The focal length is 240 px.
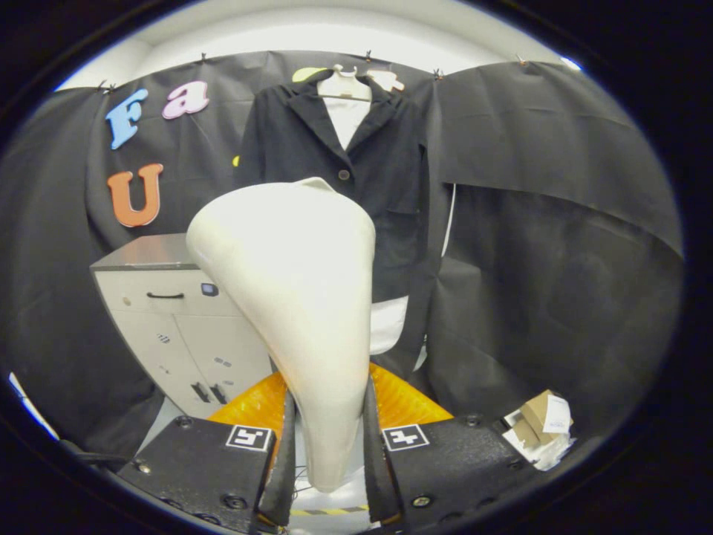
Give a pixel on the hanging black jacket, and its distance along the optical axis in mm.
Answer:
(385, 171), 409 mm

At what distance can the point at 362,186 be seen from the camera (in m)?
0.411

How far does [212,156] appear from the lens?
23.75 inches

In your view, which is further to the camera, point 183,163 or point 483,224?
point 483,224

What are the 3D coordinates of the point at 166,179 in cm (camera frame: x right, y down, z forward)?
(-61.7, -35.0, 57.5)

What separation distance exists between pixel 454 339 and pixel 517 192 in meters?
0.784

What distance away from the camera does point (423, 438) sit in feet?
0.197

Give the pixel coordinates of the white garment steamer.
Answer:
(297, 296)

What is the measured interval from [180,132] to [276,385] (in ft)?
2.904

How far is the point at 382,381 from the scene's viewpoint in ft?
0.377

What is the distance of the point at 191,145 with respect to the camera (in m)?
0.556

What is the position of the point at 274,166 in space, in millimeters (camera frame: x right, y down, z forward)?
(-132, -195, 358)

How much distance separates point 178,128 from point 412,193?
77.3 cm

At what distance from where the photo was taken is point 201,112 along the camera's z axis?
0.511 meters

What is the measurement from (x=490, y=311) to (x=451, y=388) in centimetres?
54.0

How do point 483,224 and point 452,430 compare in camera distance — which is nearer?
point 452,430

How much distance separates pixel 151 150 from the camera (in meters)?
0.497

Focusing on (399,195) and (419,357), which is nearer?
(399,195)

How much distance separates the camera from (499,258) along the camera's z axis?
0.782 metres
